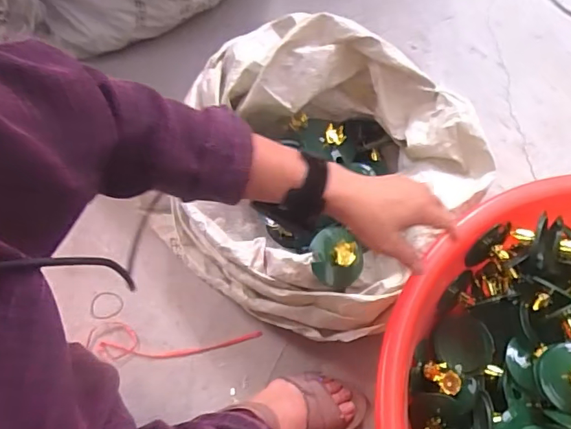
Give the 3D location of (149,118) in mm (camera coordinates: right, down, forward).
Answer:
(-95, -67, 373)

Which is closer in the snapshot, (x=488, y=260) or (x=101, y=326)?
(x=488, y=260)

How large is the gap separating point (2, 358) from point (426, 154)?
1.721 ft

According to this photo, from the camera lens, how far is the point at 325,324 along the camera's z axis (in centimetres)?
62.7

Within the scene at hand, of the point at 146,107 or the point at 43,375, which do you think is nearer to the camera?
the point at 43,375

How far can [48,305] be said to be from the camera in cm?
27.5

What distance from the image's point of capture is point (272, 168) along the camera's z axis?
41.5 centimetres

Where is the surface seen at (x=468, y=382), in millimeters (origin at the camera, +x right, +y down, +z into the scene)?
(253, 233, 639)

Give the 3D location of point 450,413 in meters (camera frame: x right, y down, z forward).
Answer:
(0.211, 0.254, 0.589)

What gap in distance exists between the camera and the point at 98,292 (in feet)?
2.475

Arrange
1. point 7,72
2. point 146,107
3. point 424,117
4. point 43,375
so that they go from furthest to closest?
point 424,117
point 146,107
point 7,72
point 43,375

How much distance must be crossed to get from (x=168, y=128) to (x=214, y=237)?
27.5cm

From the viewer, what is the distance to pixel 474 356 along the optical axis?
0.598 m

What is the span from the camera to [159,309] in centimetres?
73.7

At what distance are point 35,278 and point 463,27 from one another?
36.43 inches

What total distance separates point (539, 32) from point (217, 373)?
0.868 meters

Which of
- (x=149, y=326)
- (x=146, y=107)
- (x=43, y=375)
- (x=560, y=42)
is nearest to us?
(x=43, y=375)

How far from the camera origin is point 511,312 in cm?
56.7

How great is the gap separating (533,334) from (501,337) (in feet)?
0.128

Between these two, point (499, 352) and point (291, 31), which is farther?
point (291, 31)

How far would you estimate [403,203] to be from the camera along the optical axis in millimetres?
438

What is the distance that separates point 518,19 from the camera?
95.7 cm

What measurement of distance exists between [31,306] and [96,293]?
51.1cm
